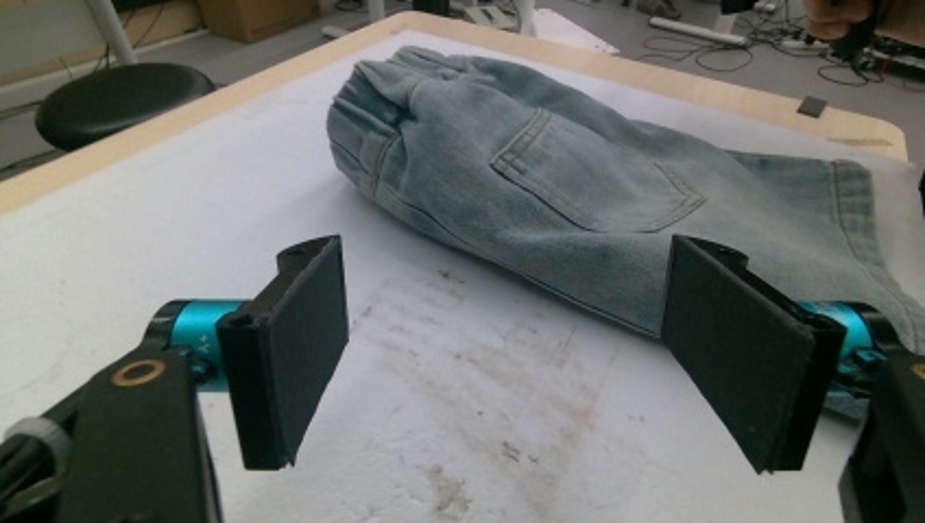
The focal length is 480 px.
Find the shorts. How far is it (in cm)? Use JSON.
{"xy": [546, 186], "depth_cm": 25.0}
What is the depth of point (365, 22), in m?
2.469
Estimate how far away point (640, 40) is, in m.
2.407
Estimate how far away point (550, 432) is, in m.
0.204
